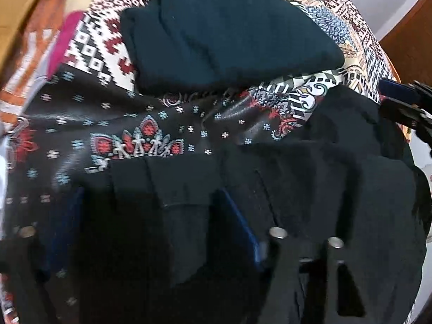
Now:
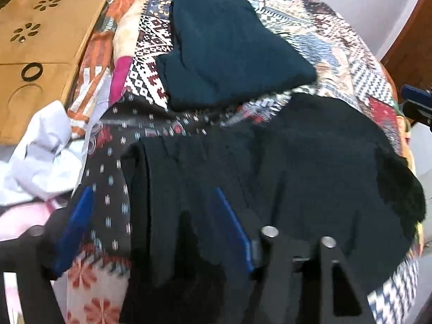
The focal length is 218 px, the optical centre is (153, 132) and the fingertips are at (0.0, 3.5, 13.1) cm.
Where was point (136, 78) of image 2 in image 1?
[86, 42]
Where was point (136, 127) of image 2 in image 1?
[79, 125]
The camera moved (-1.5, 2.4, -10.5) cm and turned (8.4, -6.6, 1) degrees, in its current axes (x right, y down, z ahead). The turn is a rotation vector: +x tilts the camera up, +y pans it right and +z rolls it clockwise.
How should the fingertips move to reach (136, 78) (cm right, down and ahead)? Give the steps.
Same point in image 1: (86, 42)
Lens distortion: too large to triangulate
Estimated depth ≈ 28.5 cm
Right of the camera ≈ -2.2 cm
Down from the camera ≈ -7.3 cm
Offset = (right, down, depth) - fingertips = (-2.2, -7.3, 28.5) - (0.0, 3.5, 13.1) = (-2.2, -10.8, 15.4) cm
Between the fingers? no
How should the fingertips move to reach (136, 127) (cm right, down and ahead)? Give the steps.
Same point in image 1: (79, 125)
Lens distortion: small
Without the rotation = (79, 125) rotated by (-8.4, 6.6, -1) degrees = (106, 158)
Shift in y = 158 - 127 = 31 px
Pixels from centre = 158 - 132 = 26 px
Depth = (focal length · move down - pixels from centre · move ahead) / shift = (218 · 2.4 - 26 · (-10.5)) / 31 = (523.2 - (-273)) / 31 = 796.2 / 31 = 25.7 cm
Right of the camera = (x - centre x) · depth / focal length = (136 - 153) · 25.7 / 218 = -2.0 cm
Down from the camera = (y - centre y) · depth / focal length = (127 - 132) · 25.7 / 218 = -0.6 cm
Offset = (right, down, depth) - fingertips = (-2.0, -0.6, 25.7) - (0.0, 3.5, 13.1) = (-2.0, -4.1, 12.6) cm
Between the fingers? no
